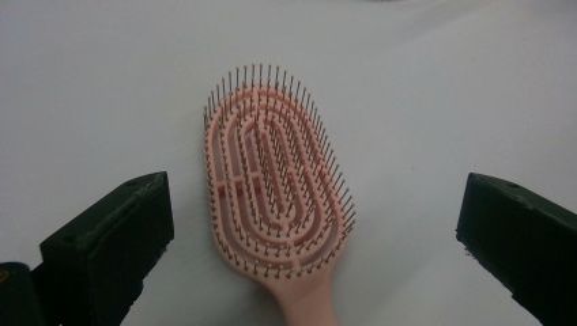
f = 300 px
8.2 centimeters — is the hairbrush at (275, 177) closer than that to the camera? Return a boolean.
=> False
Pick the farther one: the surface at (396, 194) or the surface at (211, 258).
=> Of the surface at (396, 194) and the surface at (211, 258), the more distant from the viewpoint is the surface at (396, 194).
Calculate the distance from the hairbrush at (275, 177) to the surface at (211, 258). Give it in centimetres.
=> The distance from the hairbrush at (275, 177) to the surface at (211, 258) is 6 centimeters.
